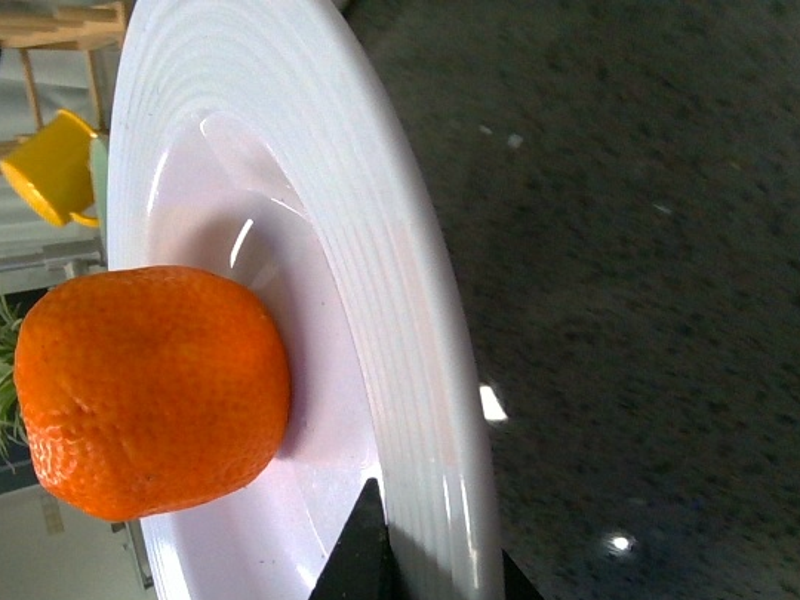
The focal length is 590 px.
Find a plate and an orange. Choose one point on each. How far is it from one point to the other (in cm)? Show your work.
Plate: pixel (313, 193), depth ≈ 8.6 cm
Orange: pixel (147, 388), depth ≈ 14.1 cm
Difference in the image plane ≈ 5.2 cm
Depth difference = 14.1 - 8.6 = 5.5 cm
Straight-line distance = √(difference in the image plane² + depth difference²) = √(5.2² + 5.5²) = 7.6 cm
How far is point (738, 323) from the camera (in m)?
0.116
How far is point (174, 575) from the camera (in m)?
0.216
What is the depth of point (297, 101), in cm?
8.4
